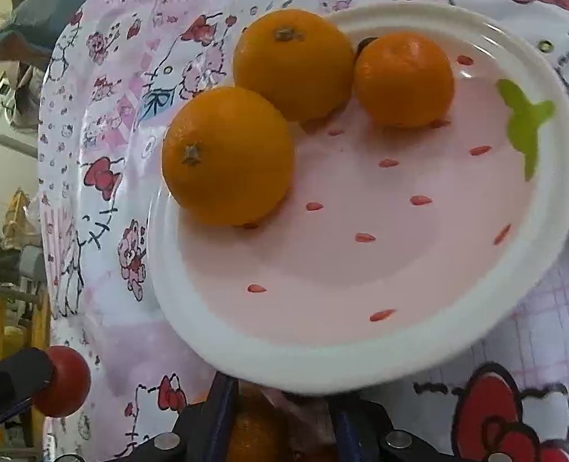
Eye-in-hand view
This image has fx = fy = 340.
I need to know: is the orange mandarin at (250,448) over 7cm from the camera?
yes
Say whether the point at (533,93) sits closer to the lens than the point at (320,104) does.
yes
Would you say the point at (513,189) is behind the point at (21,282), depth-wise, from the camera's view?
no
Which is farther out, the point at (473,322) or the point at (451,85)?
the point at (451,85)
